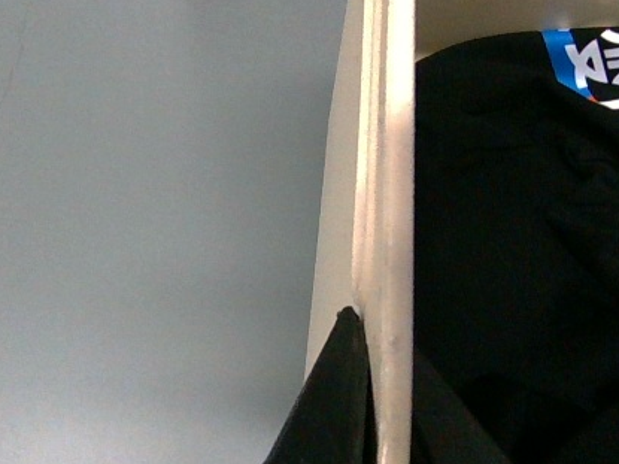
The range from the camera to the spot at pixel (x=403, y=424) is 2.7 inches.
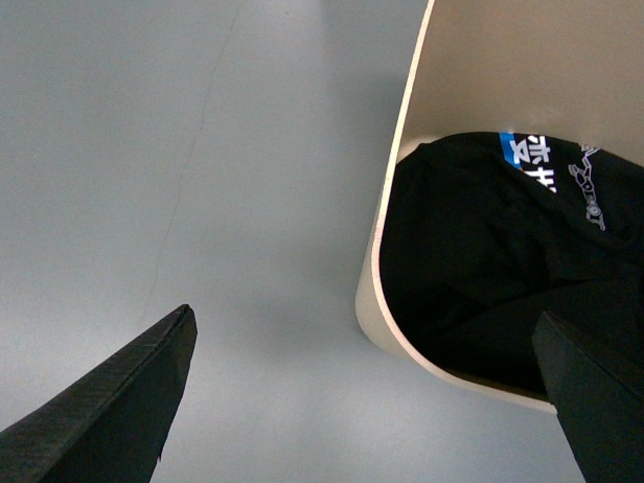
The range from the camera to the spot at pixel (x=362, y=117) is 17.6 inches.
